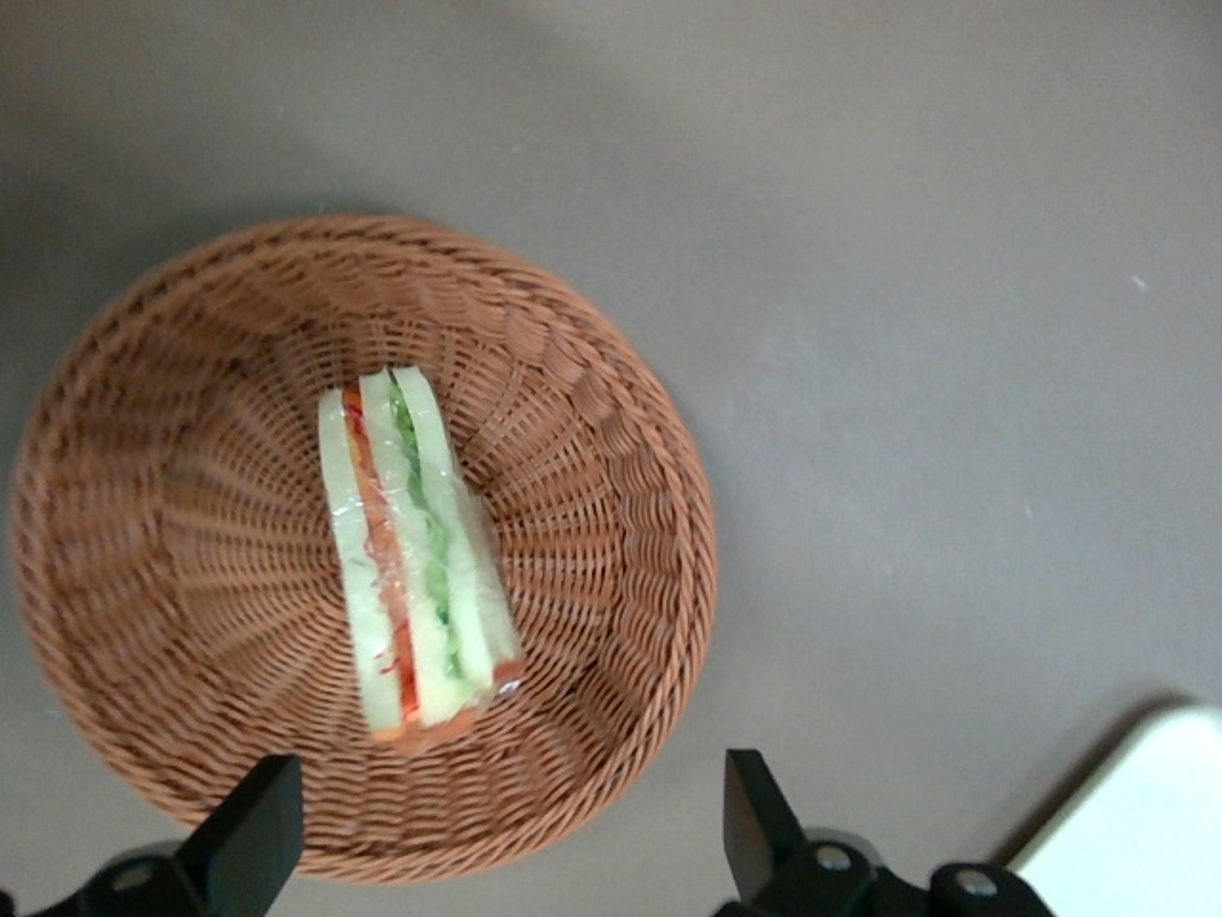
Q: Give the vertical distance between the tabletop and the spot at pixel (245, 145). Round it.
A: 0 inches.
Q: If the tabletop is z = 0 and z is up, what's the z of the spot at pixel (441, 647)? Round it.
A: 5 inches.
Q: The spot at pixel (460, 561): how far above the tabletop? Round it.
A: 4 inches.
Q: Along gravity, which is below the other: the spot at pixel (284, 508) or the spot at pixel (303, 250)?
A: The spot at pixel (284, 508).
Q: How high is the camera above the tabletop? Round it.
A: 14 inches.
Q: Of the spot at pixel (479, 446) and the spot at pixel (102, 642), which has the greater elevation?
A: The spot at pixel (102, 642).
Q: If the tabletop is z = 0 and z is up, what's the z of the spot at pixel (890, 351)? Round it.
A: 0 inches.
